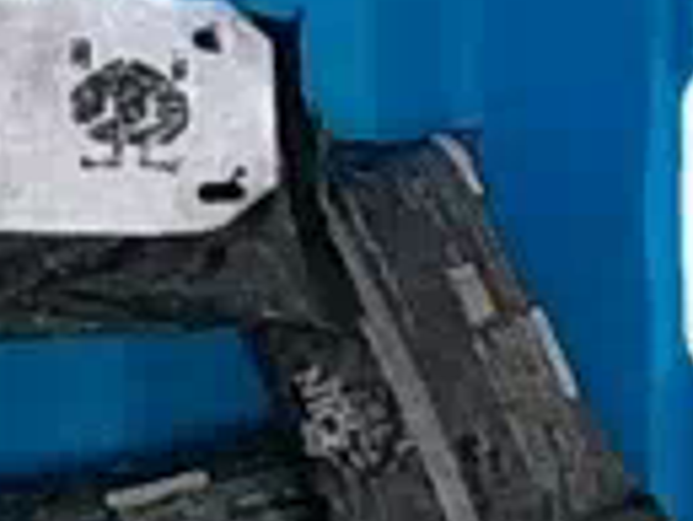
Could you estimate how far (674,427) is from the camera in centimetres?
30.5

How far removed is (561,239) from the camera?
32.8 cm

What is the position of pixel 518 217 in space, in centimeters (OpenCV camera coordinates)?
(5.1, -1.2, 33.9)

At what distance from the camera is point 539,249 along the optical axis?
1.092 feet

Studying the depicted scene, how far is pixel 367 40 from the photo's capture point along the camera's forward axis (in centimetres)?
33.7

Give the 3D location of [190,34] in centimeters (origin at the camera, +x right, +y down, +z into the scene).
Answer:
(-3.4, -5.1, 26.8)

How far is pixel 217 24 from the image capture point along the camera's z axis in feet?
0.887

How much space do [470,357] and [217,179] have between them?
2.87 inches

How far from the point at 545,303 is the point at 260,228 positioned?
4.05 inches

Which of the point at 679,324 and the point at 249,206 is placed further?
the point at 679,324

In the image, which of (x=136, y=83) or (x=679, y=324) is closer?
(x=136, y=83)

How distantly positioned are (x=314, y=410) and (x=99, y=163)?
75 mm

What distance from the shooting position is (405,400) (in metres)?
0.277

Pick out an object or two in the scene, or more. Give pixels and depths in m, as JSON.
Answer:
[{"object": "white label", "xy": [131, 115], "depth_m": 0.260}]

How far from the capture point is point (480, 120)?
347 millimetres

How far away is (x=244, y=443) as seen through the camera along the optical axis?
0.297m

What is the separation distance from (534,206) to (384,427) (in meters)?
0.092

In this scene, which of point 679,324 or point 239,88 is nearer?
point 239,88
